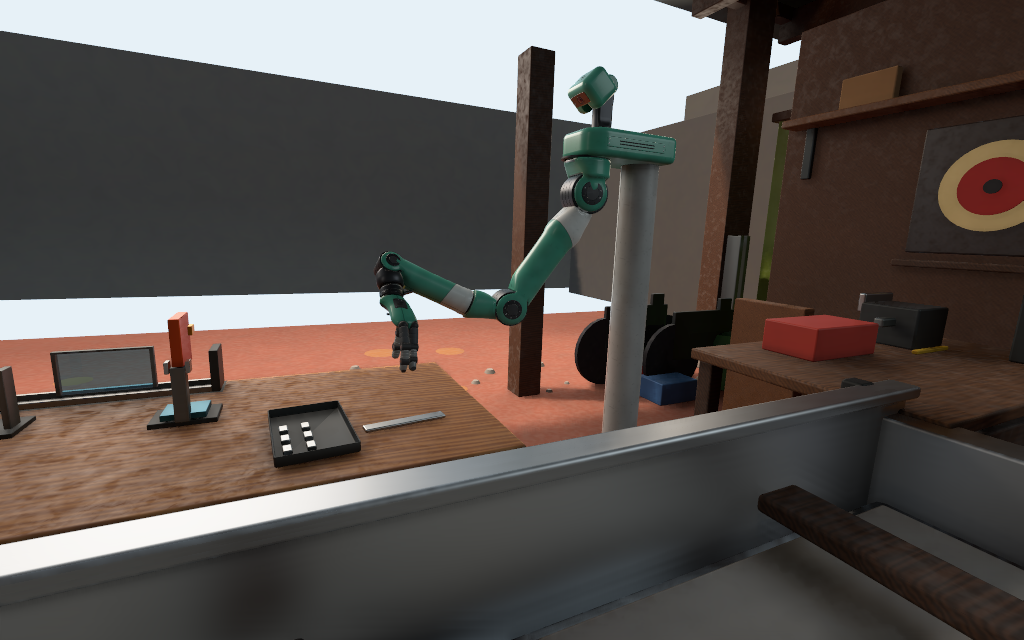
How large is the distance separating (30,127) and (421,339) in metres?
7.254

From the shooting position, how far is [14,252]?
7.315 metres

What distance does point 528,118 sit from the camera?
334.6 cm

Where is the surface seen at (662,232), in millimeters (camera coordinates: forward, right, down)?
(8055, 2618, -1522)

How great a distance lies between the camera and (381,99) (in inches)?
362.11

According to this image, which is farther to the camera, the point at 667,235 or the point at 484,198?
the point at 484,198

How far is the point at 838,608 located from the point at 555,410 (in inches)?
105.54

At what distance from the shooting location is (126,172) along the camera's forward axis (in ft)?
25.347

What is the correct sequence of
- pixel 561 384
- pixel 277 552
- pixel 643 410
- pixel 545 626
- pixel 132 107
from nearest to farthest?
pixel 277 552 < pixel 545 626 < pixel 643 410 < pixel 561 384 < pixel 132 107

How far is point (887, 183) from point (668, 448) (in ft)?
9.412

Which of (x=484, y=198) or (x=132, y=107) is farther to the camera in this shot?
(x=484, y=198)

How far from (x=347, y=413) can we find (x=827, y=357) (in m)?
1.734

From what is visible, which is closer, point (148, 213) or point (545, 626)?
point (545, 626)

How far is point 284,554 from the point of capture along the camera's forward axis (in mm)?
622

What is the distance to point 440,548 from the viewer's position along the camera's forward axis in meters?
0.724

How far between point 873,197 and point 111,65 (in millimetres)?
10310

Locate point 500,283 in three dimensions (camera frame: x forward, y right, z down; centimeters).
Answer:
(1101.9, -27.4, -86.8)

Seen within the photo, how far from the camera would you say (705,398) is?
1891 mm

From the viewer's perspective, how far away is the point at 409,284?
129.6 cm

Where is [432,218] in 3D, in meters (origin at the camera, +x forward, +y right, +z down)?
(10.051, -1.725, -2.203)

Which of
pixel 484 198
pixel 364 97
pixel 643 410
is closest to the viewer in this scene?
pixel 643 410

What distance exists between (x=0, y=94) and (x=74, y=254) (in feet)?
8.025

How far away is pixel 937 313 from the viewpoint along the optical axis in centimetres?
203.1
